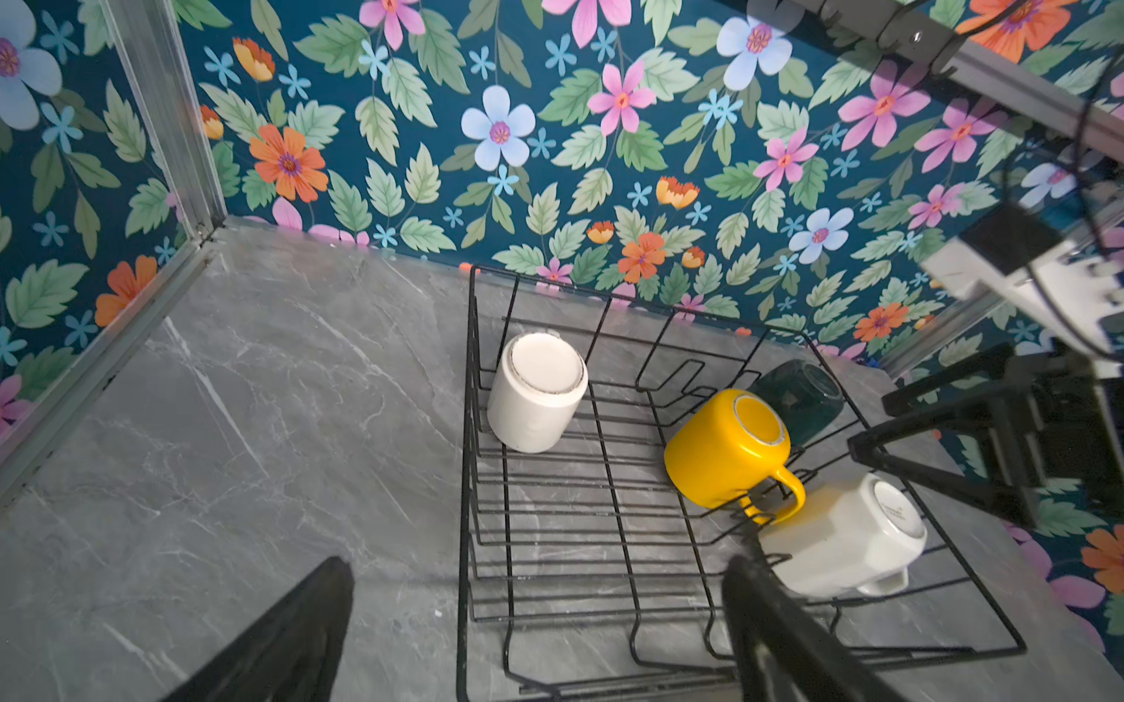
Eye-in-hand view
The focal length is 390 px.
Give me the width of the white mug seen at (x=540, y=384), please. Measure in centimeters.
7.7 centimeters
